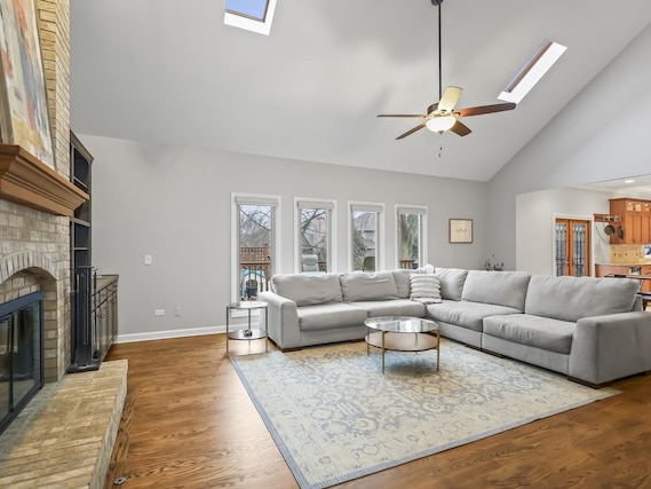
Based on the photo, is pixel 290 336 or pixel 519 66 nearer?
pixel 290 336

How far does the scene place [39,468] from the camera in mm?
1507

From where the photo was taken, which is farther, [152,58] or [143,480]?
[152,58]

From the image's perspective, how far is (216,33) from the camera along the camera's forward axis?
11.6 ft

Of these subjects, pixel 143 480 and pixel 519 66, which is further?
pixel 519 66

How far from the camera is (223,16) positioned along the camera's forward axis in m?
3.38

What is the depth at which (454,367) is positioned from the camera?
138 inches

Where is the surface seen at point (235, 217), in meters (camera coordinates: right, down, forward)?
(-1.30, -0.39, 5.04)

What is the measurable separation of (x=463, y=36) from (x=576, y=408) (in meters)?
4.05

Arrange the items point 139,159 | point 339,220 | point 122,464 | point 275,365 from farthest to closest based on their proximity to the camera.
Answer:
point 339,220 → point 139,159 → point 275,365 → point 122,464

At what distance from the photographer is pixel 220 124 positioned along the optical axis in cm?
457

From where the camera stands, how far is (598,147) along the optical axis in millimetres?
5544

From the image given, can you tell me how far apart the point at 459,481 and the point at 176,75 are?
14.3 feet

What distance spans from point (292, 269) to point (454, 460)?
3734 mm

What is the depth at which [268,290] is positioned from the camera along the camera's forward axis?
536 centimetres

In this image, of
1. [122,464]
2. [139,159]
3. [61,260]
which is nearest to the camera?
[122,464]

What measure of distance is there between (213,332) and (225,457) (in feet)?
9.88

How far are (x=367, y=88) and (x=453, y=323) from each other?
3.17 metres

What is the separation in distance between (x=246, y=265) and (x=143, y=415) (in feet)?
9.47

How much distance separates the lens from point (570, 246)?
7.67 metres

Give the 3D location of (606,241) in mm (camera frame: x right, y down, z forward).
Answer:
(6439, -78, 8172)

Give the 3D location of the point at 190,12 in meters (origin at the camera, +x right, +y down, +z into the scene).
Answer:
(-1.27, -2.17, 3.29)

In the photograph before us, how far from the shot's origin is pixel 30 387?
2156 millimetres
